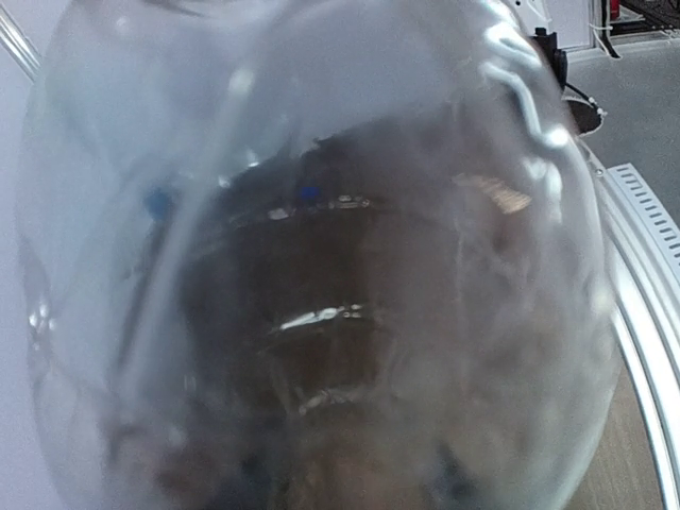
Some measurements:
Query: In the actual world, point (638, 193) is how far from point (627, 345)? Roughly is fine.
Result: 19 centimetres
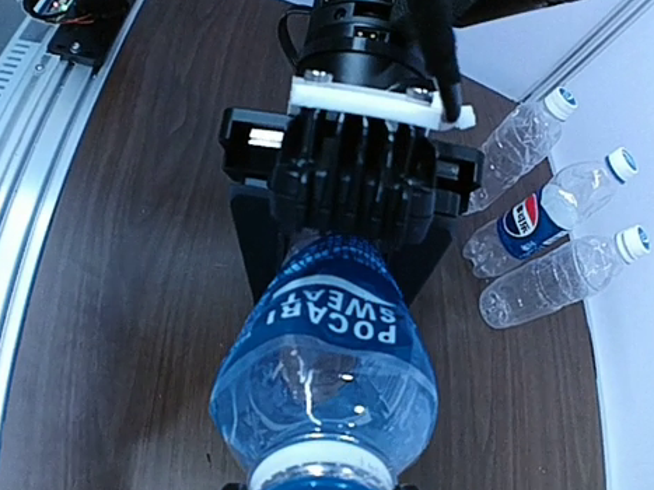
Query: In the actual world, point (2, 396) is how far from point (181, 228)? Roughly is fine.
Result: 22 centimetres
